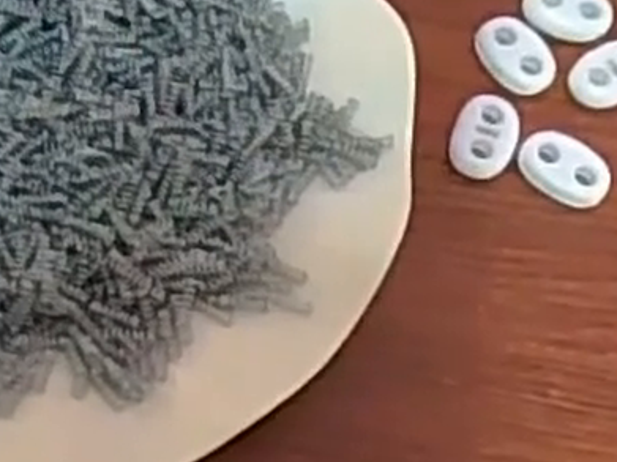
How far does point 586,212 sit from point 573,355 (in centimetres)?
3.7

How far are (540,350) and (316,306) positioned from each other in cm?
5.9

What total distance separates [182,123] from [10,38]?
4.8 cm

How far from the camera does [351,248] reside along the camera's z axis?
0.28 meters

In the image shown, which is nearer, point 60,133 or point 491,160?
point 60,133

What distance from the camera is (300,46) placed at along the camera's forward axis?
0.30 metres

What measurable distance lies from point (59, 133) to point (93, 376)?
0.06 meters

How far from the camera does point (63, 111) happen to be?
0.934ft

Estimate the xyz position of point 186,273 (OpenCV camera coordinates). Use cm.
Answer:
(-2.8, 1.0, 27.6)

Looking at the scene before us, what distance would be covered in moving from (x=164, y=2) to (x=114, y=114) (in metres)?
0.03

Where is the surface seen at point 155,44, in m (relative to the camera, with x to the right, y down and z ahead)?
(-0.037, -0.045, 0.294)

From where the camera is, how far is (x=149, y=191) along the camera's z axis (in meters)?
0.28

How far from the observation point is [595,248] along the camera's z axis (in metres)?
0.32

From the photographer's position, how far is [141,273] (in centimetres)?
27.3

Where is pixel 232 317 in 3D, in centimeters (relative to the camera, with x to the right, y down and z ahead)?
(-1.7, 1.9, 27.4)

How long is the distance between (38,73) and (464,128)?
0.11 m

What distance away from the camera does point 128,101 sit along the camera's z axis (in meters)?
0.29

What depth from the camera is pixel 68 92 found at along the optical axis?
0.943 ft

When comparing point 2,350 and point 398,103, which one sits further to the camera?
point 398,103

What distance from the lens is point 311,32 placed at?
12.01 inches
